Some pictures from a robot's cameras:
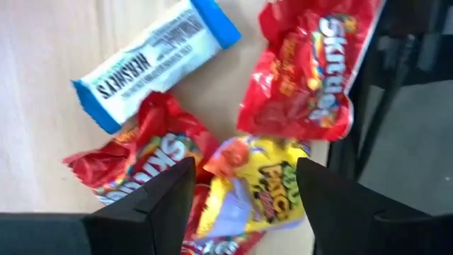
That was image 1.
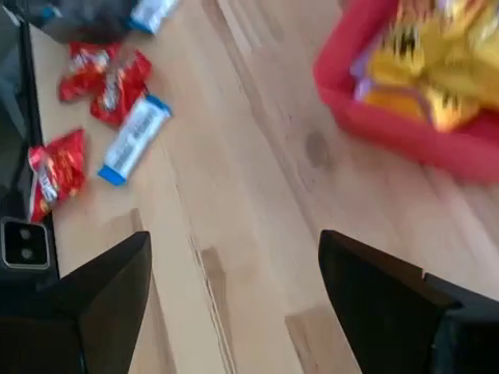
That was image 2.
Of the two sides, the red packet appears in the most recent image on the left.
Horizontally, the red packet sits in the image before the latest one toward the right.
